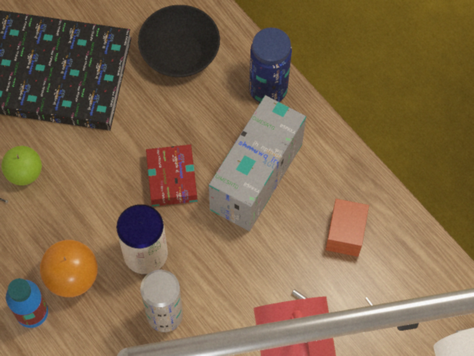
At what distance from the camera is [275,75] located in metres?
1.679

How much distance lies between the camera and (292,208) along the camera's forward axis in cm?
170.4

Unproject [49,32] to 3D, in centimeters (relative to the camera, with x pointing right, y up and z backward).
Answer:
(-29.8, 23.2, -179.0)

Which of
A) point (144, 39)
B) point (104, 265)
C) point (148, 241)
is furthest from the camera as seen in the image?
point (144, 39)

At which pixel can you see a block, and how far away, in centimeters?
[347,228], 164.1 centimeters

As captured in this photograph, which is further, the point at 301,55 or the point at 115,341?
the point at 301,55

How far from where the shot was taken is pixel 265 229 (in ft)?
5.547

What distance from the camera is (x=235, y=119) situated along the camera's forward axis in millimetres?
1762

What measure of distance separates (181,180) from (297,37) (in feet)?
3.148

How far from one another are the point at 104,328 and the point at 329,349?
514 mm

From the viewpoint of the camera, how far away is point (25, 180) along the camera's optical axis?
1682mm

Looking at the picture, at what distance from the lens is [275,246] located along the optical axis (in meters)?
1.680

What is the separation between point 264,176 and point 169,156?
0.565 ft

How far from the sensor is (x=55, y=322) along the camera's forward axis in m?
1.632

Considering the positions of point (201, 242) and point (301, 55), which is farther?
point (301, 55)

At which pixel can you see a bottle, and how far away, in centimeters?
(27, 302), 154.7 centimeters

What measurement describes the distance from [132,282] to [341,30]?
1.113 m

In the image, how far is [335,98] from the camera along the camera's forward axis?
2505 millimetres

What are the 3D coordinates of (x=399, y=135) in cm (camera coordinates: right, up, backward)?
(35.8, 9.4, -247.1)
